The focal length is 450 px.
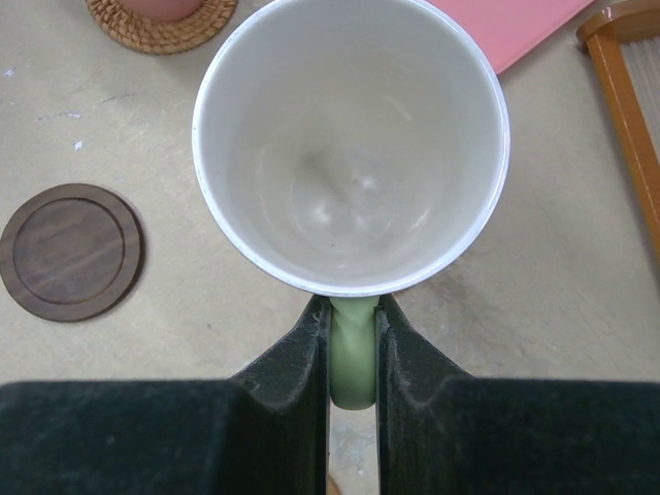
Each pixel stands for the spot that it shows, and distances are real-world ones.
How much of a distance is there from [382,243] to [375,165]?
3.0 cm

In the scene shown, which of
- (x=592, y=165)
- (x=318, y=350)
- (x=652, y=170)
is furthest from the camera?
(x=592, y=165)

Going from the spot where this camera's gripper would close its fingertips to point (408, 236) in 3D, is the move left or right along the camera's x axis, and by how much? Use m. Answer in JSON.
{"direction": "right", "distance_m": 0.020}

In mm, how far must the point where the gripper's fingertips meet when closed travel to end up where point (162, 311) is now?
190

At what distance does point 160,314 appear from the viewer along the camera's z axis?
297mm

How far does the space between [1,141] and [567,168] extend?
15.46 inches

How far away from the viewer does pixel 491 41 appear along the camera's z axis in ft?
1.065

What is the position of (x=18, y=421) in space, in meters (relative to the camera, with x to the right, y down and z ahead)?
(-0.023, 0.013, 0.034)

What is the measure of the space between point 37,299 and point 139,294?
62mm

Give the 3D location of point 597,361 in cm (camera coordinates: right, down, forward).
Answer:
(18.3, 7.8, 29.2)

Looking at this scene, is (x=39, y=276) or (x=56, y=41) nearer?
(x=39, y=276)

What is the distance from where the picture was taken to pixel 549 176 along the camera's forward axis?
312 mm

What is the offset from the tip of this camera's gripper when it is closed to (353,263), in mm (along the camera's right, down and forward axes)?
(0, -12, 4)

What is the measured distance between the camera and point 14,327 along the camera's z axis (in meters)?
0.295

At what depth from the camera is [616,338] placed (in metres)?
0.294

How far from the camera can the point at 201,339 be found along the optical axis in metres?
0.294

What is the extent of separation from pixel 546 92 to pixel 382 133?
229mm

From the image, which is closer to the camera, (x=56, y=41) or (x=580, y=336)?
(x=580, y=336)

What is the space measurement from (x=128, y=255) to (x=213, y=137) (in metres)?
0.207

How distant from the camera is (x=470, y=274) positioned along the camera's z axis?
0.988ft

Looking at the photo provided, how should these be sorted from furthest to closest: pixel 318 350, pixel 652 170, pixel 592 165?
pixel 592 165, pixel 652 170, pixel 318 350

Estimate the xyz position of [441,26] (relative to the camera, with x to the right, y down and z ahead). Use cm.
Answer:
(2.9, -5.8, 11.6)

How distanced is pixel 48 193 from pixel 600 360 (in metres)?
0.386

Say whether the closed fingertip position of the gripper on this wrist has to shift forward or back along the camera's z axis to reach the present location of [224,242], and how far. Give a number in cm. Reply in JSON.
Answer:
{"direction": "forward", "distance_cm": 15.5}

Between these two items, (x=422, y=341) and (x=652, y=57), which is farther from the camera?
(x=652, y=57)

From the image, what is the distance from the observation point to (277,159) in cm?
15.2

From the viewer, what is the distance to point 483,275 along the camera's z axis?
11.86 inches
